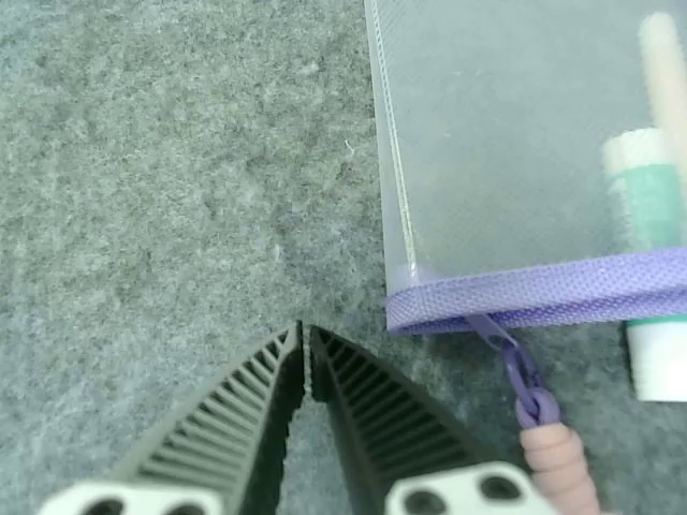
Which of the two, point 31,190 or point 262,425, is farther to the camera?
point 31,190

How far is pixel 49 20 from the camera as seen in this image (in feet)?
0.617

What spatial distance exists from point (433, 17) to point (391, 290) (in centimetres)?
10.6

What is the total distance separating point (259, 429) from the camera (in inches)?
3.55

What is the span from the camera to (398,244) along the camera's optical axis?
16.0 centimetres

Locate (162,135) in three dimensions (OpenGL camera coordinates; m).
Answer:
(-0.064, 0.044, -0.174)

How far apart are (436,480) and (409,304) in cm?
6.4

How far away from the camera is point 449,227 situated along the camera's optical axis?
0.161 metres

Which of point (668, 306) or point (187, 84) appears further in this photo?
point (187, 84)

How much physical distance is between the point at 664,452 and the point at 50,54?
0.249 metres

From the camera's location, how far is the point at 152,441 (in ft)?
0.286

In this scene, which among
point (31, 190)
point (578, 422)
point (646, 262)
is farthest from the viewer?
point (31, 190)

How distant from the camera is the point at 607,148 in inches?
6.36

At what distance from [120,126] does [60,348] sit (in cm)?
7.9

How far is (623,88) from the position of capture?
0.169 metres

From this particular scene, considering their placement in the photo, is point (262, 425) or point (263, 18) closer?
point (262, 425)

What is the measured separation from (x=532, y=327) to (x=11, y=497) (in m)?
0.167

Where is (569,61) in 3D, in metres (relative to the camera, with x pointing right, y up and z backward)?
(0.082, 0.071, -0.175)

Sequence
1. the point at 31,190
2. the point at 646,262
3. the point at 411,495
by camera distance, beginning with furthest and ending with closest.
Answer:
1. the point at 31,190
2. the point at 646,262
3. the point at 411,495

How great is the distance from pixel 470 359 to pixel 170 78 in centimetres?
14.5

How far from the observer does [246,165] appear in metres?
0.169

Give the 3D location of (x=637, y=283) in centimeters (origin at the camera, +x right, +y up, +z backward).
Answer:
(7.5, -0.7, -12.3)

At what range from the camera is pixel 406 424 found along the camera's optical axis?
92mm
